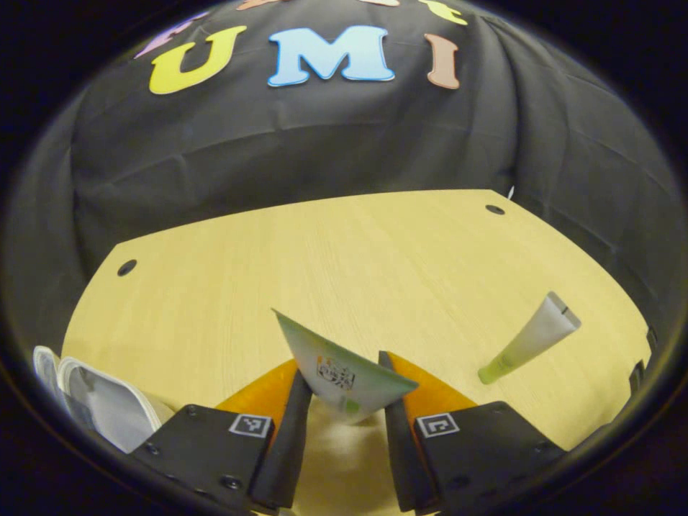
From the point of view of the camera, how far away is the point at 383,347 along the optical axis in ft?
0.721

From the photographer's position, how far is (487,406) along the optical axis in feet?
0.202

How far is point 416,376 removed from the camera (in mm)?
108

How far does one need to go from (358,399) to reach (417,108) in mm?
653

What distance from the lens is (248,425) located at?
0.191 ft

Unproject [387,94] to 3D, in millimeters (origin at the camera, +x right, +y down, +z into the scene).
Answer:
(108, -474, 439)

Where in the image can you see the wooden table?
[347, 265]

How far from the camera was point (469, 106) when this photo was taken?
420 mm

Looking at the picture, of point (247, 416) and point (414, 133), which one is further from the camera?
point (414, 133)

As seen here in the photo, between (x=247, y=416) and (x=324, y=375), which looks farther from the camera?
(x=324, y=375)

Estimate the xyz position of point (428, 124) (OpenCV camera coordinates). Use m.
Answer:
(0.217, -0.395, 0.476)

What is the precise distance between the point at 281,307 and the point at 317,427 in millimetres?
168

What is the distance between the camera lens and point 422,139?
50.6 centimetres

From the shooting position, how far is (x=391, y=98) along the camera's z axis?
0.444 metres

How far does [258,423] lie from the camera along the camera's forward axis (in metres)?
0.061

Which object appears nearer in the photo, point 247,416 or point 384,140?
point 247,416

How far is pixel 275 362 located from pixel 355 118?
1.983 feet

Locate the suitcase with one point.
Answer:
(103, 402)

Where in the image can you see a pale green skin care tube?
(347, 373)

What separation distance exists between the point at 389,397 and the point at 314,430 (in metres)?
0.128
